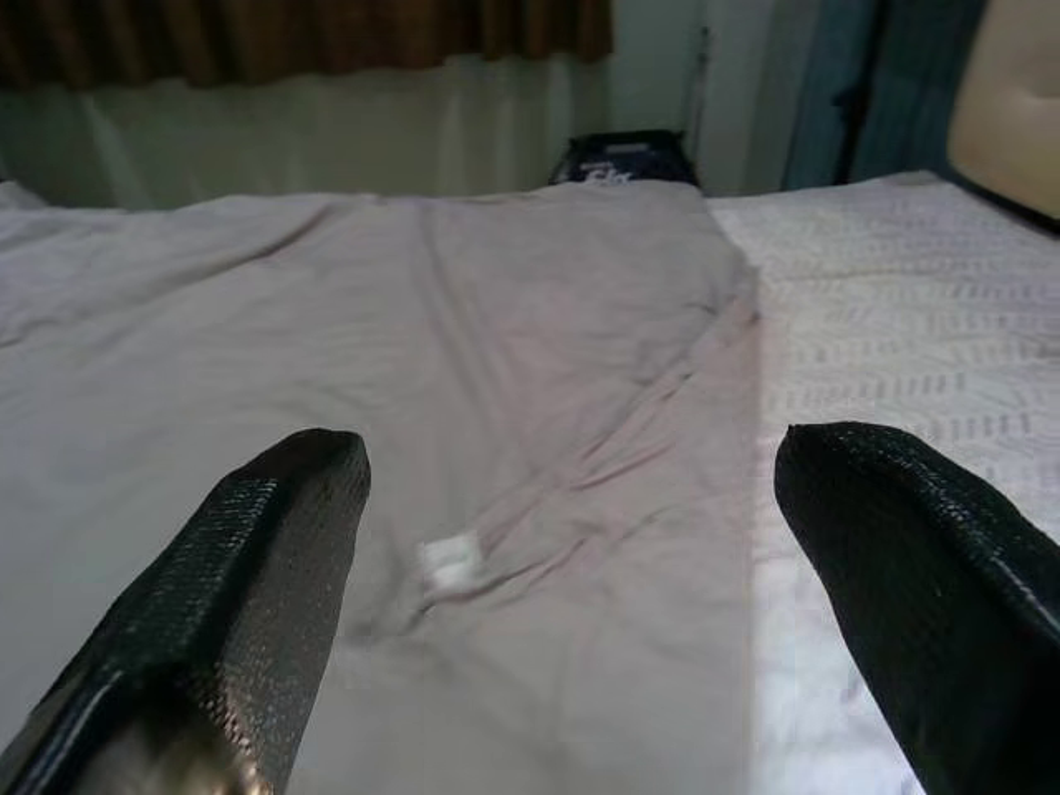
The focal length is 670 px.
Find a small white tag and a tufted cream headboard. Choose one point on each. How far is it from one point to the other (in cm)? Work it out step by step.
Small white tag: at (451, 562), depth ≈ 42.9 cm
Tufted cream headboard: at (1006, 116), depth ≈ 93.8 cm
Difference in the image plane ≈ 89.0 cm
Depth difference = 93.8 - 42.9 = 50.9 cm
Total distance = √(difference in the image plane² + depth difference²) = √(89.0² + 50.9²) = 102.5 cm
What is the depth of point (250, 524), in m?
0.069
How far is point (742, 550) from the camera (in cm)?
46.0
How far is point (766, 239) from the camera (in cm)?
93.9
